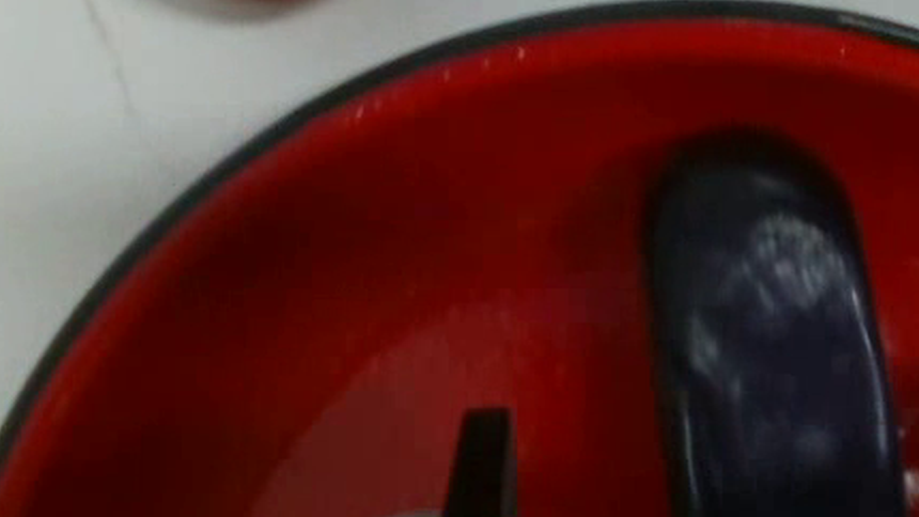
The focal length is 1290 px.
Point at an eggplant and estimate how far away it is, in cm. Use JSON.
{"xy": [776, 383], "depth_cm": 18.9}
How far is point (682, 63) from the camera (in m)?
0.19
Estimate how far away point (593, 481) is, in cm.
23.2
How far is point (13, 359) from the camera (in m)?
0.24
